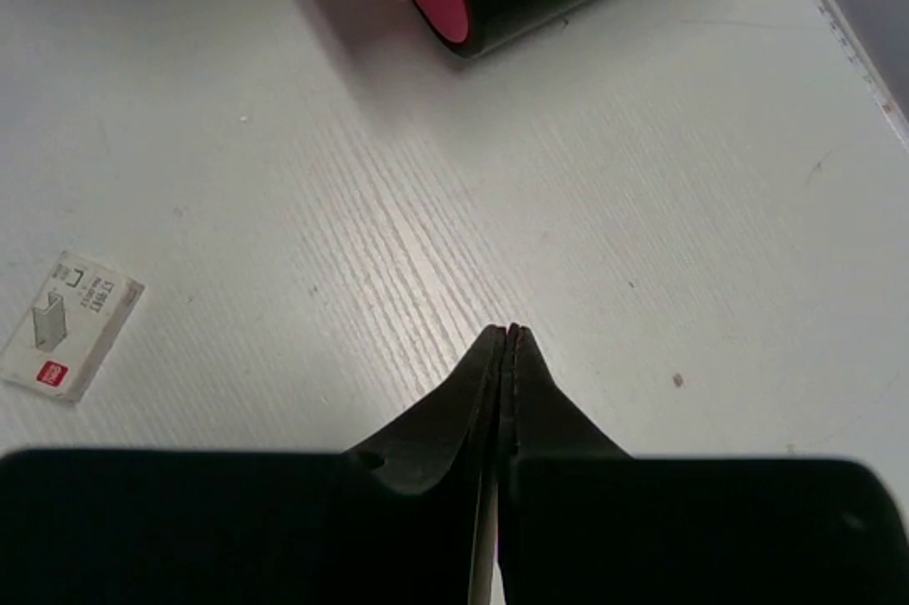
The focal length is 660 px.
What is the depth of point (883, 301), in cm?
38.6
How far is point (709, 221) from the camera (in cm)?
36.7
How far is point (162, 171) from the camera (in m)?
0.30
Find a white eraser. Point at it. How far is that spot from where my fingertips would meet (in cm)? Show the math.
Where the fingertips would meet: at (507, 343), depth ≈ 14.9 cm
White eraser: at (60, 343), depth ≈ 26.1 cm
Ahead = object depth − fingertip depth = 26.1 − 14.9 = 11.2 cm
Right of the fingertips ≈ -18.5 cm
Down from the fingertips ≈ 1.3 cm
Distance = √(ahead² + right² + down²) = √(11.2² + (-18.5)² + 1.3²) = 21.7 cm
